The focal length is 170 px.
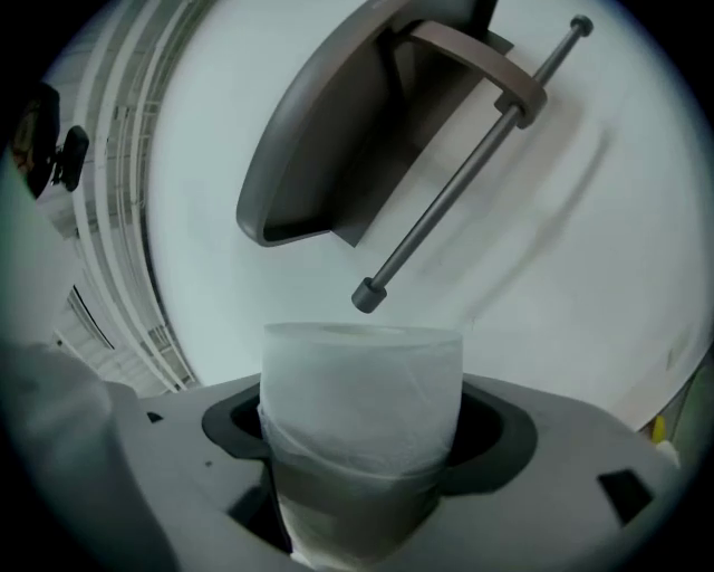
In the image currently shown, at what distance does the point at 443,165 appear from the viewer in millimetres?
119

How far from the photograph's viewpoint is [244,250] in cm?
24.4

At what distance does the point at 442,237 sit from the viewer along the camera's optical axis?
0.14 meters

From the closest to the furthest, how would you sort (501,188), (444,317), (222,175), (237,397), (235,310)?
(237,397) < (501,188) < (444,317) < (222,175) < (235,310)

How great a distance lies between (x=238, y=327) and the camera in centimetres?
33.2

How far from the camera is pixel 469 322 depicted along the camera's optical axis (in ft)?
0.54

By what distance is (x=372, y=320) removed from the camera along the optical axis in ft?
0.67

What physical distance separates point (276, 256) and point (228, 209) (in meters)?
0.14

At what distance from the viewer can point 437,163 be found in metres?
0.12

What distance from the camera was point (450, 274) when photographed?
0.15 meters

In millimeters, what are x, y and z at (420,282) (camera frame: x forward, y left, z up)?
(167, -61, 6)

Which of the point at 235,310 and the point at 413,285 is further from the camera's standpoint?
the point at 235,310

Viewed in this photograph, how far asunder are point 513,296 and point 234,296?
44.4cm

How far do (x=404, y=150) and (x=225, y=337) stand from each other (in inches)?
21.24

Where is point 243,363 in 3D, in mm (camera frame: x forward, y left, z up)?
(391, 325, -211)

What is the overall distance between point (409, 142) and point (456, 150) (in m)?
0.04

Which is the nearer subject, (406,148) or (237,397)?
(237,397)
